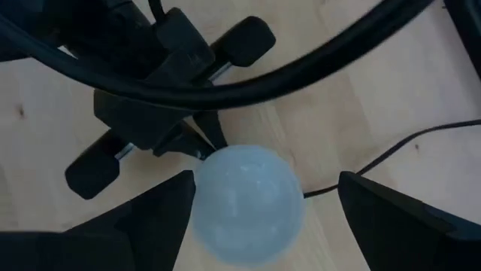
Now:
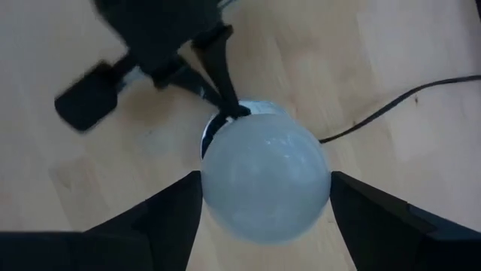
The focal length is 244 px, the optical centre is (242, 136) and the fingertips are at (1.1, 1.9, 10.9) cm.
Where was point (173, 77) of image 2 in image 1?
[170, 144]
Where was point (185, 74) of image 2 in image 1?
[183, 139]
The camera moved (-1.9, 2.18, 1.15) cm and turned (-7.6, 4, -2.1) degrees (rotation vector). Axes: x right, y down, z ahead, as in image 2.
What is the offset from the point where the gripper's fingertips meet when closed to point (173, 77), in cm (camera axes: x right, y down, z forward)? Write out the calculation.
Same point in image 1: (170, 144)
Lens distortion: small
Without the rotation = (170, 144) rotated by (7.6, -4, 2.1) degrees = (151, 108)
Parallax in y = 108 − 77 = 31 px
Pixels from centre = 108 − 136 = -28 px
Depth = (focal length × move down − pixels from centre × move ahead) / parallax = (244 × 2.18 − (-28) × 1.15) / 31 = (531.92 − (-32.2)) / 31 = 564.12 / 31 = 18.2 cm
Right of the camera = (x − centre x) × depth / focal length = (173 − 242) × 18.2 / 244 = -5.1 cm
Down from the camera = (y − centre y) × depth / focal length = (77 − 136) × 18.2 / 244 = -4.4 cm
Offset = (right, down, depth) − fingertips = (-5.1, -4.4, 18.2) − (1.1, 1.9, 10.9) = (-6.2, -6.3, 7.3) cm
Is that point where the fingertips would close? no
